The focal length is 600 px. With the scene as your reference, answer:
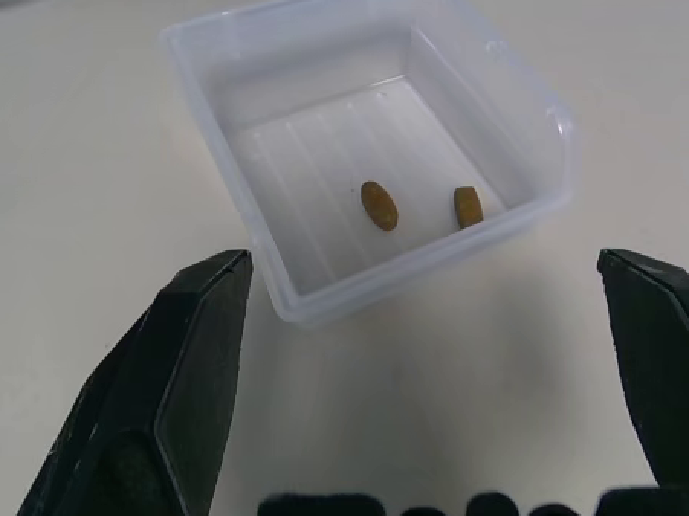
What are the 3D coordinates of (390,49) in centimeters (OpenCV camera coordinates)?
(1.9, -8.8, 25.0)

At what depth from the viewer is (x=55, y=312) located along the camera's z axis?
0.648 feet

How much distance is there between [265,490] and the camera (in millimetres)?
165

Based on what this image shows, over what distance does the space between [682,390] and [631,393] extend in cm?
1.8

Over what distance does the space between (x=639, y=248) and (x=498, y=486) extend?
0.324 ft

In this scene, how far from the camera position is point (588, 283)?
0.198 m

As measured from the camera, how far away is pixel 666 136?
0.771 ft

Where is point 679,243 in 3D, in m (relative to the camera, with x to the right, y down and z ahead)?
(0.118, -0.005, 0.206)

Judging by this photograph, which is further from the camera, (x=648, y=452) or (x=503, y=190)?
(x=503, y=190)

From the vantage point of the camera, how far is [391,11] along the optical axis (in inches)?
9.43

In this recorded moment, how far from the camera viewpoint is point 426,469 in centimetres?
16.6

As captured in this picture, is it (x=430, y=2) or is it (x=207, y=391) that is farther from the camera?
(x=430, y=2)

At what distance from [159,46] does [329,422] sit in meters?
0.194

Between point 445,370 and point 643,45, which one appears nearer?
point 445,370

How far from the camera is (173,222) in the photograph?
218 millimetres

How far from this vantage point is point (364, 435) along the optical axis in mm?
172

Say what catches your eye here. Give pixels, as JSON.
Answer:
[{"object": "clear plastic box", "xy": [370, 130]}]

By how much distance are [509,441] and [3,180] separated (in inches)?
7.95
